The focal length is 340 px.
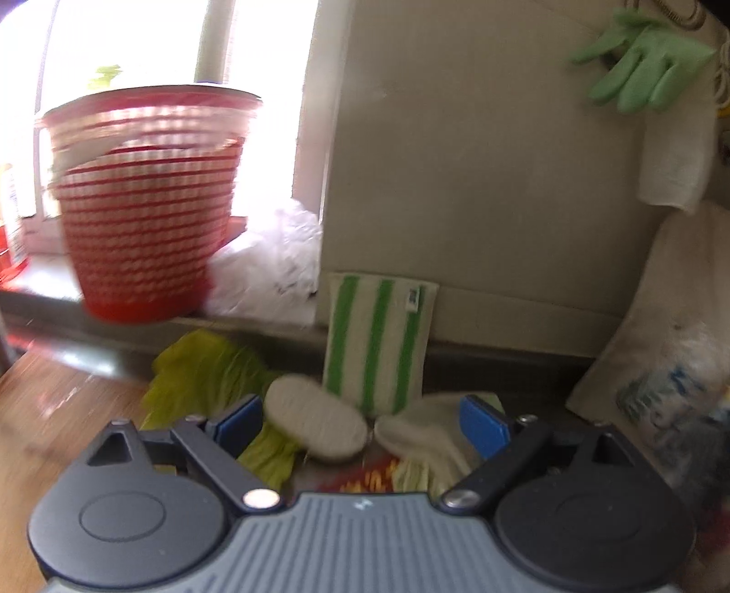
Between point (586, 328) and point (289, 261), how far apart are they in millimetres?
316

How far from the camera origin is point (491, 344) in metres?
0.319

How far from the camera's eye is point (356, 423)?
0.831ft

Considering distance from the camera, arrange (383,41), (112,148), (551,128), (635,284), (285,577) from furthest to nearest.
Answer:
1. (635,284)
2. (551,128)
3. (383,41)
4. (112,148)
5. (285,577)

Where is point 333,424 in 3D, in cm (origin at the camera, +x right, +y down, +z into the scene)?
(-2.2, 8.1, 24.8)

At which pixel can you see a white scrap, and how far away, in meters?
(315, 420), 0.246 meters

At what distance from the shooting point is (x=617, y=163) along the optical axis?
0.760 ft

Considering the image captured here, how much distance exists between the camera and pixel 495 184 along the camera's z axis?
0.831 ft

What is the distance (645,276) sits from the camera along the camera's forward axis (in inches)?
9.29

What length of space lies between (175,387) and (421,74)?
11.74 inches

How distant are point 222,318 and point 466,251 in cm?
22.6

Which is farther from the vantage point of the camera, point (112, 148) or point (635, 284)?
point (635, 284)

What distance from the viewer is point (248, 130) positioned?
9.63 inches

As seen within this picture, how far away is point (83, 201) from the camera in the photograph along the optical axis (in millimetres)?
193

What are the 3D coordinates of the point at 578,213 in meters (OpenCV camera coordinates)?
(0.199, -0.096, 0.260)

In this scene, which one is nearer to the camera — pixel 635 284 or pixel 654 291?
pixel 654 291

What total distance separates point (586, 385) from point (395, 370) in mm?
211

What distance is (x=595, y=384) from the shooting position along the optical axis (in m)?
0.290

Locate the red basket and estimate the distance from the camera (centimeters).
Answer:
[146,205], 21.4 centimeters
